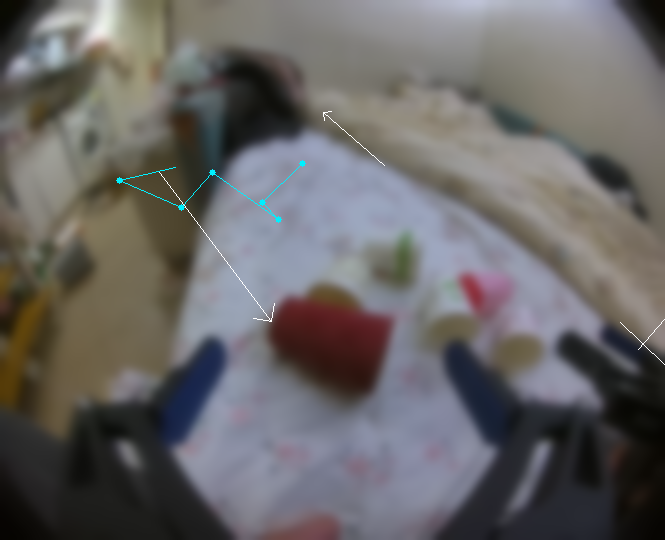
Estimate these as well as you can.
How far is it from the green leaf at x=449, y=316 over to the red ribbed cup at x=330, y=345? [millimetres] 138
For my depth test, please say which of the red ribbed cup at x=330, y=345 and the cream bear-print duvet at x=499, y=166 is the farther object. cream bear-print duvet
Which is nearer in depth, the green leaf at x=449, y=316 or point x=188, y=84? green leaf at x=449, y=316
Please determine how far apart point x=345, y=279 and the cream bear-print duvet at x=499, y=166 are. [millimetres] 634
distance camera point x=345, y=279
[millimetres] 286
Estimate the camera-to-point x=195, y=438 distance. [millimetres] 173
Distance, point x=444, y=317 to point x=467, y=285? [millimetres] 77
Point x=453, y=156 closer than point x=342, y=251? no
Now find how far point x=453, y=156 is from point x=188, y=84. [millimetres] 869
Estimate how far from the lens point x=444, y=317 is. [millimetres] 266
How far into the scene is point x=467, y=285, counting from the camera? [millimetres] 309
